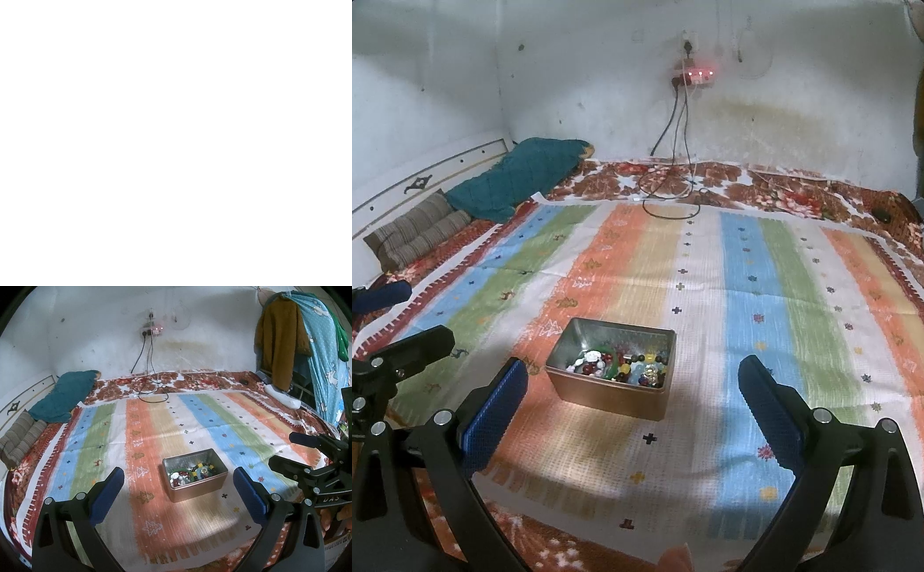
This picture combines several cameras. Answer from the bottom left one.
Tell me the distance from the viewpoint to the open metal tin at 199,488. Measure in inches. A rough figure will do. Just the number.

11

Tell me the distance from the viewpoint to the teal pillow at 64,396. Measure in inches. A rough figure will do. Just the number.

24

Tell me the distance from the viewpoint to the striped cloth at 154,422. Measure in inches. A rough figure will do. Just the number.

23

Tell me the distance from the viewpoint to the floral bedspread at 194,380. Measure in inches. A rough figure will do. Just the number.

41

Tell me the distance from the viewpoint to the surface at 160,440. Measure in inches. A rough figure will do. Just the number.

19

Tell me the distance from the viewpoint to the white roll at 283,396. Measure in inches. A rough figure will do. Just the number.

34

